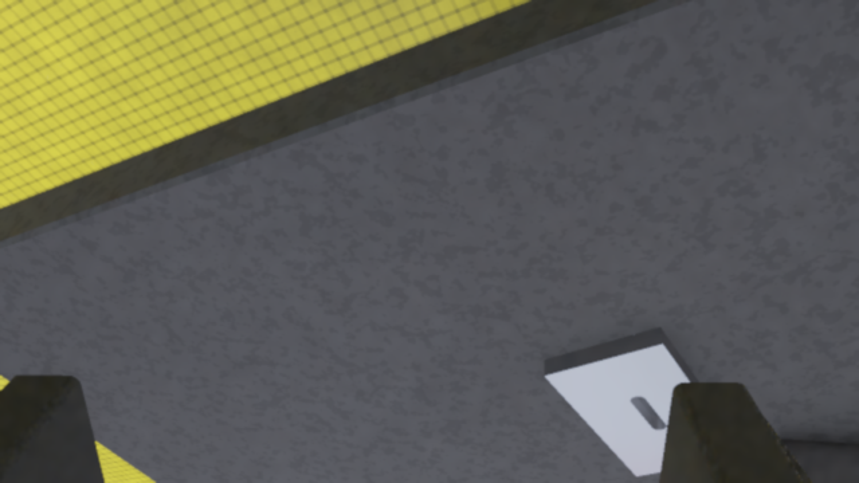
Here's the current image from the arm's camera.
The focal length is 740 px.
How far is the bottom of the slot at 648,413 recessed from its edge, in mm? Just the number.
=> 7
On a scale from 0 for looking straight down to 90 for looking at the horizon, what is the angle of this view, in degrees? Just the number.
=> 46
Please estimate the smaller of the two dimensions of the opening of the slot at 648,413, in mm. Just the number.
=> 6
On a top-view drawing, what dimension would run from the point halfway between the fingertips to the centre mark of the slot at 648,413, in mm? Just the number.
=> 194
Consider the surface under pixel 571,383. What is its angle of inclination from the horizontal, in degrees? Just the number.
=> 0
